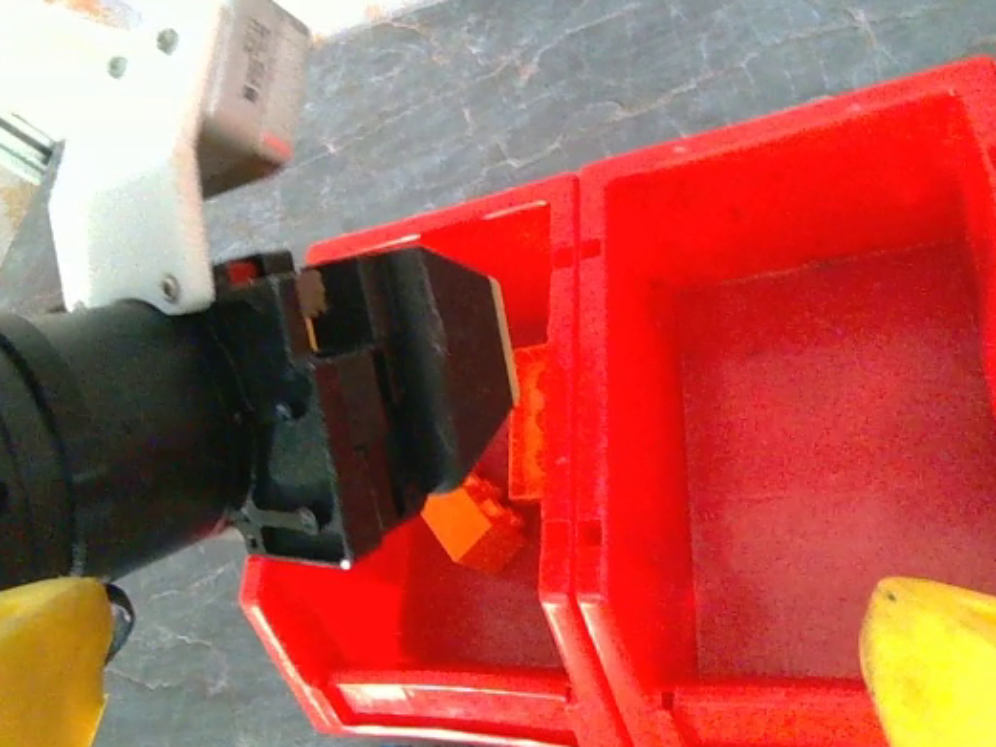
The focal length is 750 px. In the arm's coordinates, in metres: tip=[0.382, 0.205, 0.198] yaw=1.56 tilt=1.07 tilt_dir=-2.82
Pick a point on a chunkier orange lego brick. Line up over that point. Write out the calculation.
Chunkier orange lego brick: pixel (475, 526)
Going straight down, the gripper lands at: (749, 691)
Offset right in the picture ≈ -0.091 m
Offset up in the picture ≈ 0.059 m
Picture right, in the arm's axes = (cos(yaw), sin(yaw)) = (cos(1.56), sin(1.56)) = (0.011, 1.000)
Picture up, in the arm's axes = (-sin(yaw), cos(yaw)) = (-1.000, 0.011)
Move = offset right × picture right + offset up × picture up = -0.091 × (0.011, 1.000) + 0.059 × (-1.000, 0.011) = (-0.060, -0.090) m
Target = tip + move = (0.382, 0.205) + (-0.060, -0.090) = (0.322, 0.115) m
Length of the move = √((-0.060)² + (-0.090)²) = 0.108 m
Lined up before moving (within 0.02 m)? 0.108 ≥ 0.02, so no
